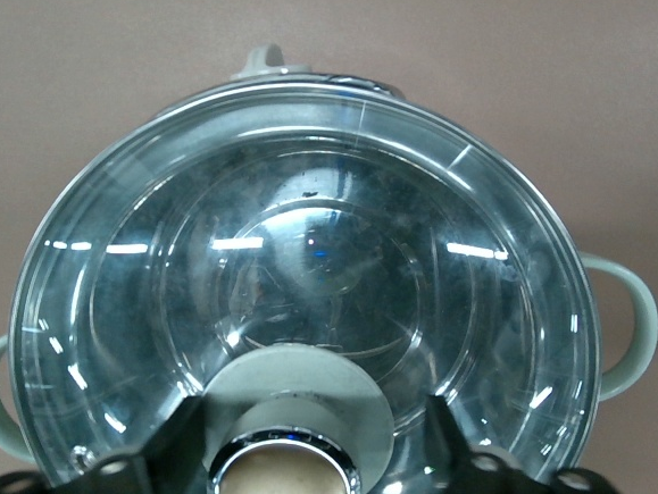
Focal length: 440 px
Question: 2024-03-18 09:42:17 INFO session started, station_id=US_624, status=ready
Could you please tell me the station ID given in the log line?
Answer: The station ID is US_624.

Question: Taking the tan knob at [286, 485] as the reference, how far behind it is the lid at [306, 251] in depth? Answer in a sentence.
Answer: The lid at [306, 251] is farther by 5.4 cm.

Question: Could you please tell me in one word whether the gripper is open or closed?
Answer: Open

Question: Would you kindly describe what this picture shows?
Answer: A pot with a clear lid and pale handles sits on a plain brownish surface, with dark gripper fingers on either side of the lid's knob.

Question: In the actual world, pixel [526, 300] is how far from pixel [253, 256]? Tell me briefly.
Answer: Around 11.1 cm, point to point.

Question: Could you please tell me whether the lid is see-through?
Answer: Yes, it is.

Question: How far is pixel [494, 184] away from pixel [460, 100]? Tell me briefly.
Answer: About 14.3 cm.

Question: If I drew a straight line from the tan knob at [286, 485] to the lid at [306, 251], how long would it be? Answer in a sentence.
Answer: That's roughly 8.7 cm.

